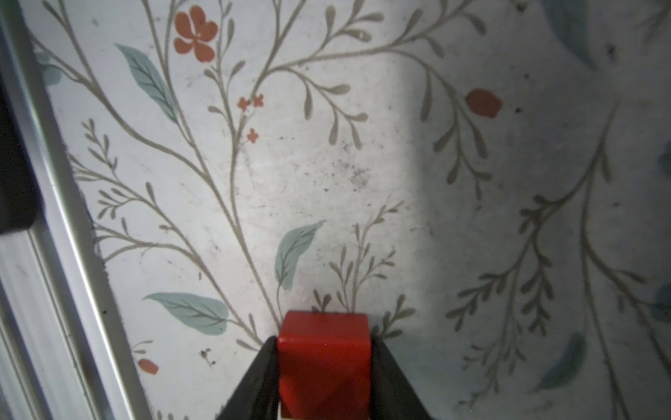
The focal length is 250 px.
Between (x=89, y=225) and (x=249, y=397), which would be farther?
(x=89, y=225)

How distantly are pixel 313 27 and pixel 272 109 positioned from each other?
0.090 feet

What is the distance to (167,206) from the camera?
9.3cm

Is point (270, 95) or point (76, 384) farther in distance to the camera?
point (76, 384)

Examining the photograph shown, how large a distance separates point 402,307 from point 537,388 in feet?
0.189

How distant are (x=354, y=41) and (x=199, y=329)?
11.4 cm

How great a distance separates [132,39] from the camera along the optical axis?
0.084 metres

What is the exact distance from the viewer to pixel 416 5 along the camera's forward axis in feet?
0.260

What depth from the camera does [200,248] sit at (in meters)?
0.095

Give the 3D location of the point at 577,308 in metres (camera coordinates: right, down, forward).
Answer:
(0.084, 0.032, 0.092)

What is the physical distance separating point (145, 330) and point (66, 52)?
0.332ft

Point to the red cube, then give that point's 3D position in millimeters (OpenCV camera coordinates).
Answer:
[324, 377], at (-4, 51, 84)

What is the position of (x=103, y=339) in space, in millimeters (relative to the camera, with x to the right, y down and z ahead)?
(-96, 50, 102)

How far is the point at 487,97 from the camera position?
83mm

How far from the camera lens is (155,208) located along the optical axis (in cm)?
9.3

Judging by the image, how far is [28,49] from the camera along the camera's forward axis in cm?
8.6

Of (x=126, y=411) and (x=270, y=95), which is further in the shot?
(x=126, y=411)

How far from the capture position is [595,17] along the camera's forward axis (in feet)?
0.257
